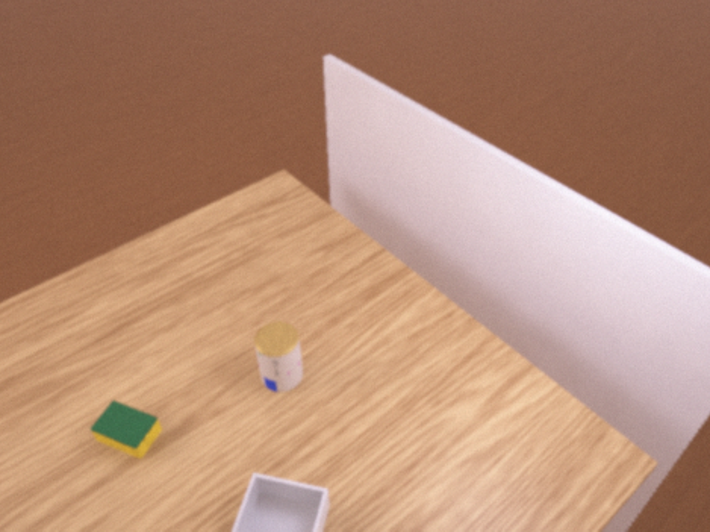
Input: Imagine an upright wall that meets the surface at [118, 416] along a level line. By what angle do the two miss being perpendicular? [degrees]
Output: 0
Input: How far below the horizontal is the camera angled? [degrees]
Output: 45
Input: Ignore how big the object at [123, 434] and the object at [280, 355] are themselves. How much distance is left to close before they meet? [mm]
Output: 180
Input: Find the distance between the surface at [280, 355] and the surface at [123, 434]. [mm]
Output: 275
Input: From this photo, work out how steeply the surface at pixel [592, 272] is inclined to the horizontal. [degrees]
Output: 90
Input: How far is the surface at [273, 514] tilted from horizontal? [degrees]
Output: 0
